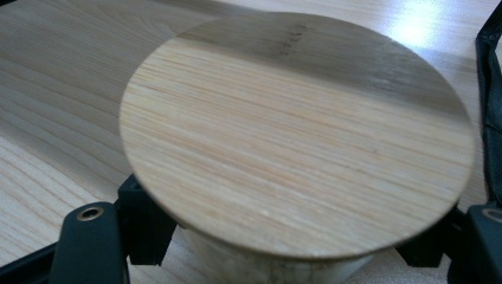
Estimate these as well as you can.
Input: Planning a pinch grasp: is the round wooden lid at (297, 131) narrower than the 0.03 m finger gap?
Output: No.
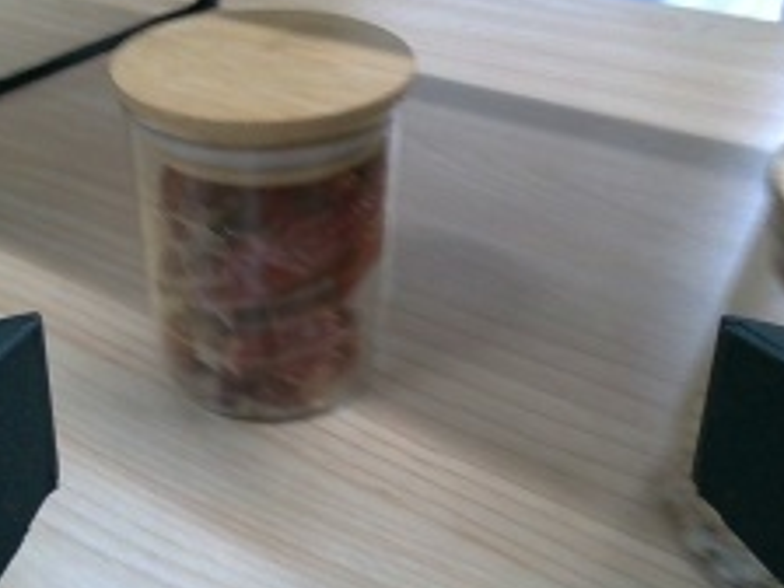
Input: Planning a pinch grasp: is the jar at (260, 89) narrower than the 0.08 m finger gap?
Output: Yes.
